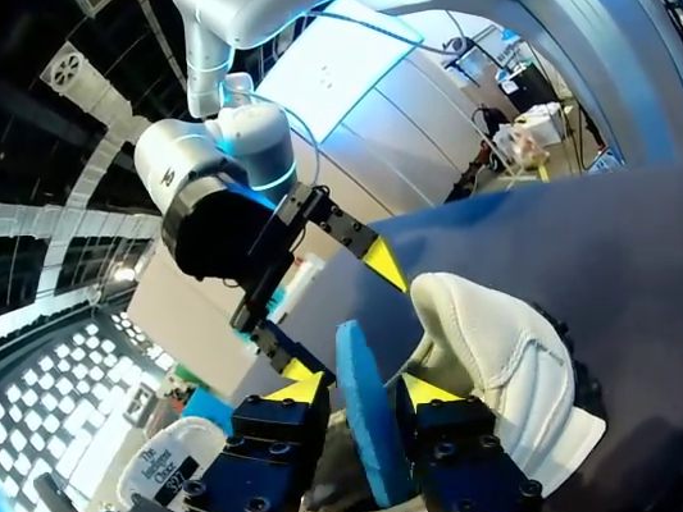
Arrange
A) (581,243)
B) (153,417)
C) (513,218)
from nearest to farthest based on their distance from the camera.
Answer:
1. (581,243)
2. (513,218)
3. (153,417)

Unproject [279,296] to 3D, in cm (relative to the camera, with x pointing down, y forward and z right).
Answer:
(26.2, 174.2, -40.7)

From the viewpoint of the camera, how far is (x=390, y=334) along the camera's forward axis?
0.320 m

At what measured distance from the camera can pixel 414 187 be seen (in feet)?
7.038

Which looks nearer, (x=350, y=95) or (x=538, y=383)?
(x=538, y=383)

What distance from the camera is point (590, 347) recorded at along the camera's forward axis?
4.14 inches

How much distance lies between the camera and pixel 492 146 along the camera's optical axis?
164.6 centimetres

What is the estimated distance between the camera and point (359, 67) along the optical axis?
145.3 cm

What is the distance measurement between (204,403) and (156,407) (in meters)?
3.366

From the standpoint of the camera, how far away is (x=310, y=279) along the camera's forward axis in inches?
67.85

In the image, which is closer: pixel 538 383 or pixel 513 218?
pixel 538 383

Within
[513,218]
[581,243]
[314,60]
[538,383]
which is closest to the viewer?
[538,383]

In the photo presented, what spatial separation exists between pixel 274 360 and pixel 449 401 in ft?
0.480

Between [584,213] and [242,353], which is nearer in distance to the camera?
[584,213]

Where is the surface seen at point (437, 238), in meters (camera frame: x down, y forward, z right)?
(-0.027, 0.389, 0.143)

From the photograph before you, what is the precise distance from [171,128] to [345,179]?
187.8 centimetres

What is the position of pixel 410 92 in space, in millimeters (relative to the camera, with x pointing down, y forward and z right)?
(-1511, 2103, 597)

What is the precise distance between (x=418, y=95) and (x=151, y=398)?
183.85 inches

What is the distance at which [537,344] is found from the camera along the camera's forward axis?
3.00 inches

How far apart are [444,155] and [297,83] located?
4.707ft

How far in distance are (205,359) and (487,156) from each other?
3260mm

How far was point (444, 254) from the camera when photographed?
344mm

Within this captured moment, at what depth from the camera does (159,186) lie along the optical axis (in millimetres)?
228
